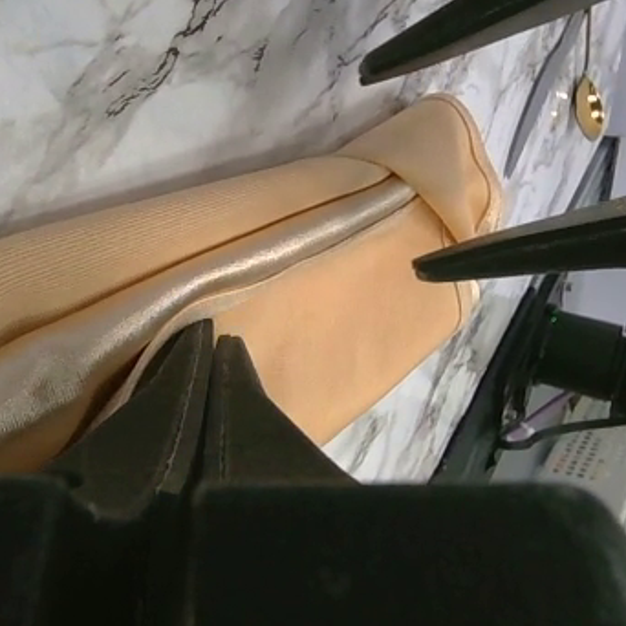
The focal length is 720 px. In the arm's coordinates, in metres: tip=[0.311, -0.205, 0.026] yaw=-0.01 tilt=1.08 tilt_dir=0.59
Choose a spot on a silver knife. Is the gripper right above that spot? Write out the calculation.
Silver knife: pixel (561, 52)
Going straight down, the gripper lands at: (175, 338)
Gap right in the picture ≈ 0.368 m
Gap up in the picture ≈ 0.038 m
Picture right, in the arm's axes = (cos(yaw), sin(yaw)) = (cos(-0.01), sin(-0.01)) = (1.000, -0.010)
Picture up, in the arm's axes = (-sin(yaw), cos(yaw)) = (0.010, 1.000)
Move = gap right × picture right + gap up × picture up = 0.368 × (1.000, -0.010) + 0.038 × (0.010, 1.000) = (0.368, 0.034) m
Goal = tip + move = (0.311, -0.205) + (0.368, 0.034) = (0.679, -0.171) m
Distance to move = √(0.368² + 0.034²) = 0.370 m
Lined up (within 0.02 m)? 0.370 ≥ 0.02, so no
